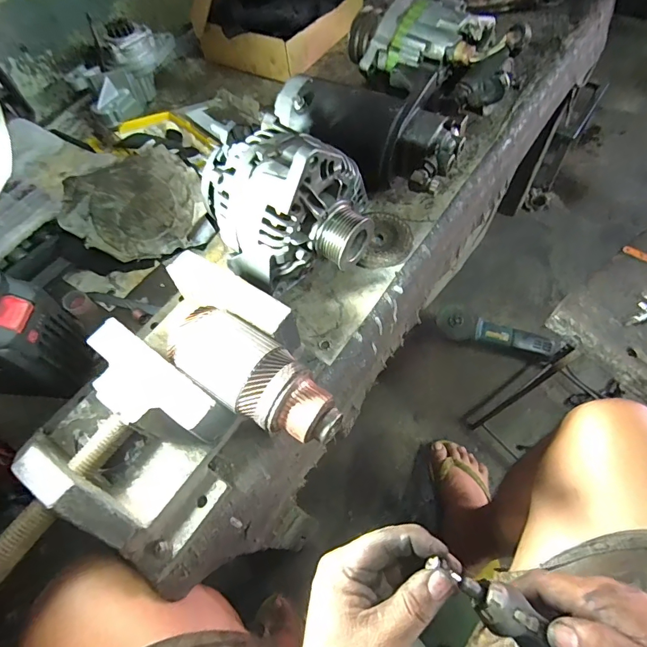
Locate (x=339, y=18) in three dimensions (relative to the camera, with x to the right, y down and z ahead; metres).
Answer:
(0.030, -0.576, 0.793)

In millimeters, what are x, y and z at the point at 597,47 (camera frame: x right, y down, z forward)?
(569, -572, 870)

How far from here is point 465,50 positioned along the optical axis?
1.842 feet

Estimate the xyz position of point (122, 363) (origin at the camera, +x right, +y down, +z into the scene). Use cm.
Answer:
(-18.1, 3.6, 38.0)

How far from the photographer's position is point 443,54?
0.571 meters

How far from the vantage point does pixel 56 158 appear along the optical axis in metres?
0.603

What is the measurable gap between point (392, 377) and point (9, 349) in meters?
0.798

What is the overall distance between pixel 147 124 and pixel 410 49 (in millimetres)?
414

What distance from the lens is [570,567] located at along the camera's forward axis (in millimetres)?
419

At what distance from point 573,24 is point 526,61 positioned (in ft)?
0.562

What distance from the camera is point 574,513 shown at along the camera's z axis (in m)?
0.437

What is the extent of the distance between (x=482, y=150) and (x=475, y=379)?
0.560m

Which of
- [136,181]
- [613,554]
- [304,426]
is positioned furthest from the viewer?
[136,181]

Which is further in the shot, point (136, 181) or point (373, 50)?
point (373, 50)

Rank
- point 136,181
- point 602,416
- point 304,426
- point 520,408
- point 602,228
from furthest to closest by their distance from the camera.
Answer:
point 602,228 → point 520,408 → point 136,181 → point 602,416 → point 304,426

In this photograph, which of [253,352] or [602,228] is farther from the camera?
[602,228]

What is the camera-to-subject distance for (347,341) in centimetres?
48.3

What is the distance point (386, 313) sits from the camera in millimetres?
520

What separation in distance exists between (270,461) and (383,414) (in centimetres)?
60.8

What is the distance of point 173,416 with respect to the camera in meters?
0.352

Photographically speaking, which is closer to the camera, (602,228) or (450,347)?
(450,347)

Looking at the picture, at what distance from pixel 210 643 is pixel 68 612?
0.121 meters

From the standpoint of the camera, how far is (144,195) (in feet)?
1.793
